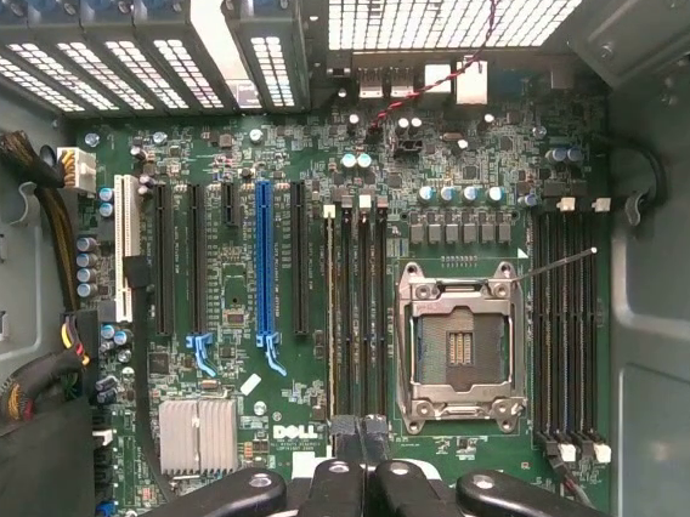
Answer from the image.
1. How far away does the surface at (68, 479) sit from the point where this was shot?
234 mm, roughly.
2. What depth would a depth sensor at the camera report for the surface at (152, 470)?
That's 278 mm.
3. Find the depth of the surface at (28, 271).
It's roughly 249 mm from the lens.
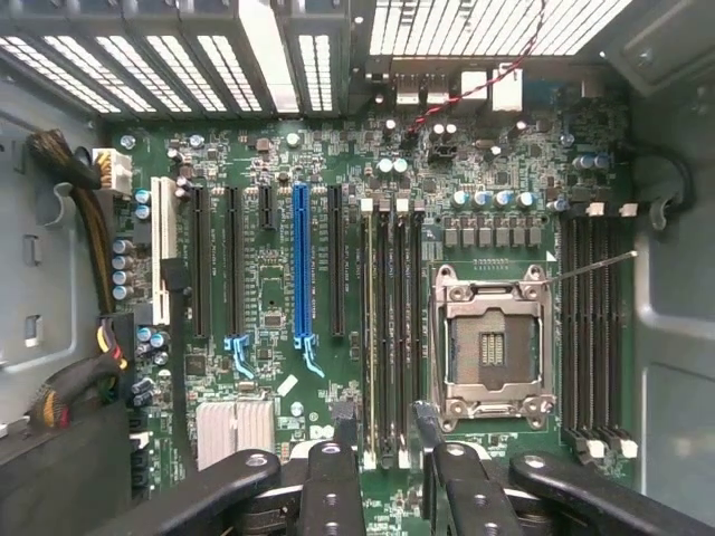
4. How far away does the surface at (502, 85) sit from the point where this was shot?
243 mm, roughly.
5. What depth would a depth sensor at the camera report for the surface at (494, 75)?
That's 243 mm.
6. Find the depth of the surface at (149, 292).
It's roughly 267 mm from the lens.
